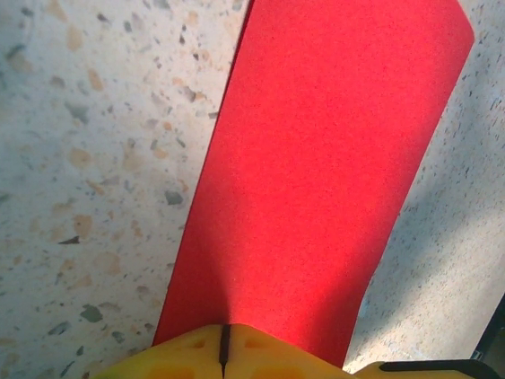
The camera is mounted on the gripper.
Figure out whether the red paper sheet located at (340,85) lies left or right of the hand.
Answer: right
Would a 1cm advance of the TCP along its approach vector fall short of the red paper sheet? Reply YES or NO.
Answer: YES
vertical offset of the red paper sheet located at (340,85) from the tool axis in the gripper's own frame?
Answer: up: 6.2cm
